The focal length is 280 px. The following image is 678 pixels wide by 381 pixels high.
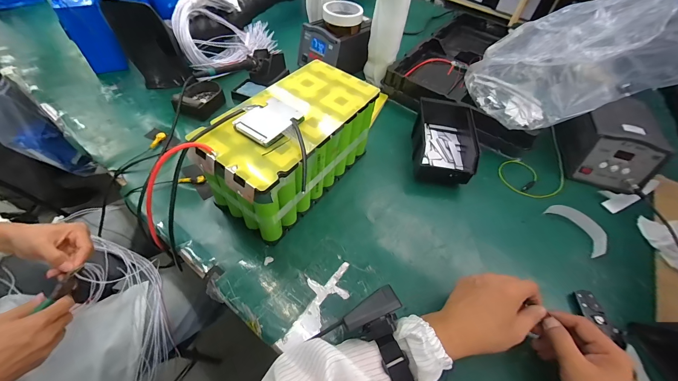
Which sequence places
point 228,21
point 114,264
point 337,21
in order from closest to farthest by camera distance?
point 114,264
point 337,21
point 228,21

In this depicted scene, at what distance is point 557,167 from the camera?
23.12 inches

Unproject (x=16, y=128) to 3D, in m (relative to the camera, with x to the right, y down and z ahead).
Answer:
(-0.844, -0.162, 0.745)

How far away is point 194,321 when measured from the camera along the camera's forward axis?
54.8cm

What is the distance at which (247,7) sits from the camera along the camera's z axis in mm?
767

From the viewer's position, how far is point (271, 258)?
0.426 m

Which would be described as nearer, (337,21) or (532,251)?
(532,251)

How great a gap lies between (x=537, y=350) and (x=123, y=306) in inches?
24.88

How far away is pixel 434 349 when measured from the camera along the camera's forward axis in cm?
30.0

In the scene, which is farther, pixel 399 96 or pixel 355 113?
pixel 399 96

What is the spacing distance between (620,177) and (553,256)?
0.250 metres

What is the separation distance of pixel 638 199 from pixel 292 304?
0.653 metres

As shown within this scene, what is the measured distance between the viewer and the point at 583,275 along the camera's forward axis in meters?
0.460

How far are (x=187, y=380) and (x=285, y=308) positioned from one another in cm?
70.2

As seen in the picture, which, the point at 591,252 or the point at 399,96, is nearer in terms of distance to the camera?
the point at 591,252

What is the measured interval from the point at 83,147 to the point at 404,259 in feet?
2.005

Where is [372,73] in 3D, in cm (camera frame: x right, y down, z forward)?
(8.1, -28.7, 69.8)

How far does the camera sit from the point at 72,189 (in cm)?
117.3

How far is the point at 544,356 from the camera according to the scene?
33.4 cm

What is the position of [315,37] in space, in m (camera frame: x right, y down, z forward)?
(-0.055, -0.363, 0.674)

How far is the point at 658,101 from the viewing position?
0.625 m

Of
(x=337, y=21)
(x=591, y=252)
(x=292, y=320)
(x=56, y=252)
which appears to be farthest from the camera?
(x=337, y=21)

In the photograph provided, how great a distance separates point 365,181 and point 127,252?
0.482 meters
